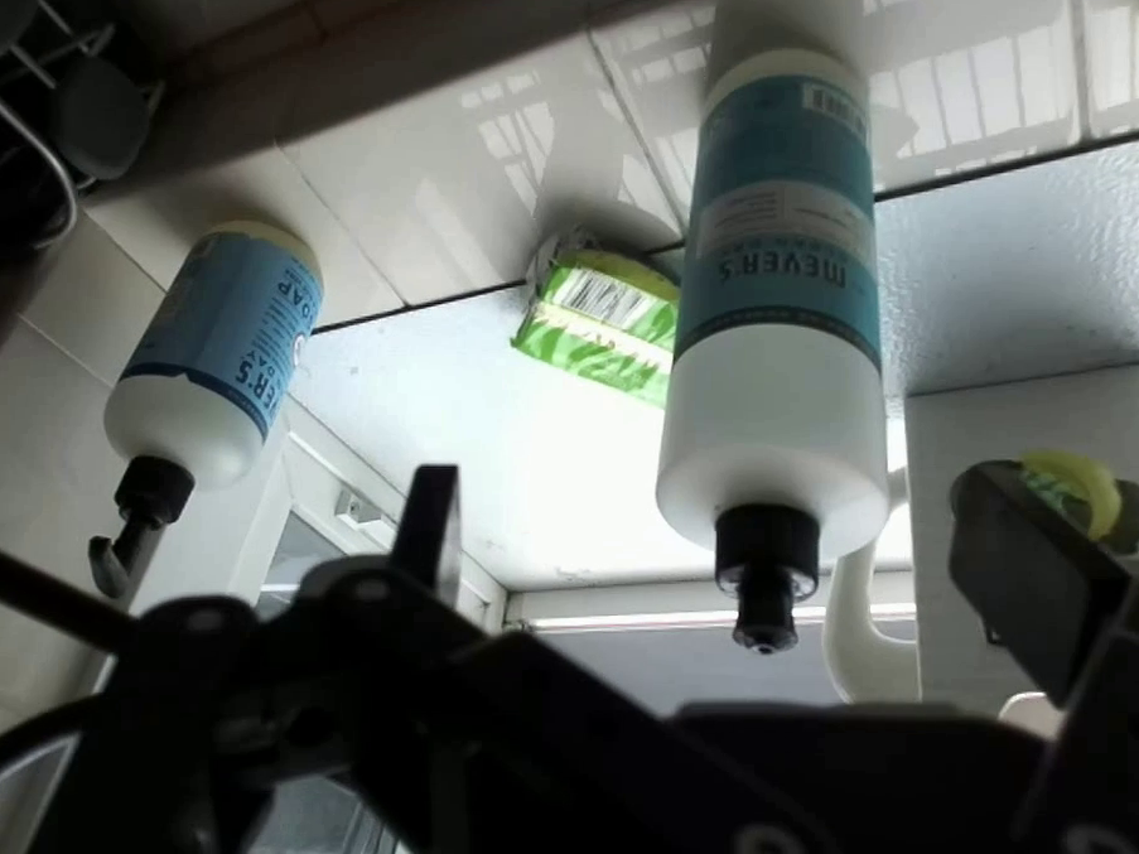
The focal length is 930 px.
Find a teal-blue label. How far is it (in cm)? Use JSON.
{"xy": [227, 332], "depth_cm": 40.1}
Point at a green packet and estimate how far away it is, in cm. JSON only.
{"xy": [598, 328], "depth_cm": 42.7}
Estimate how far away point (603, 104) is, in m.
0.359
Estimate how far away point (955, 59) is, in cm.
31.9
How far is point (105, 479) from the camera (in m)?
0.455
